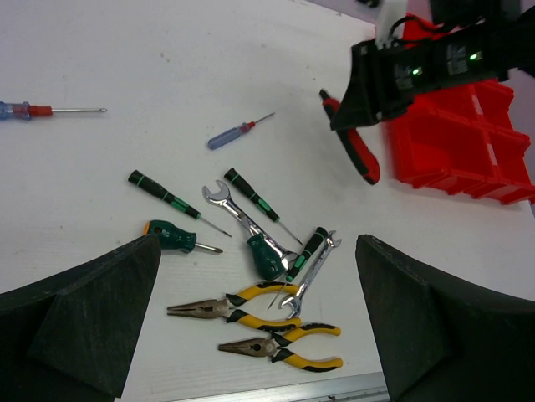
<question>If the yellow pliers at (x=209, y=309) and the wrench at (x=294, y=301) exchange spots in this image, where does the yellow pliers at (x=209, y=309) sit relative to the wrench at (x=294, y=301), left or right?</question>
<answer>Right</answer>
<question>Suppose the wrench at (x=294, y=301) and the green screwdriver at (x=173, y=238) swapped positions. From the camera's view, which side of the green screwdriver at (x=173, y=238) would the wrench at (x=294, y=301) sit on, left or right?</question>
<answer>Left</answer>
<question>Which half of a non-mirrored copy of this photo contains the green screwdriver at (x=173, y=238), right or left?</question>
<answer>Left</answer>
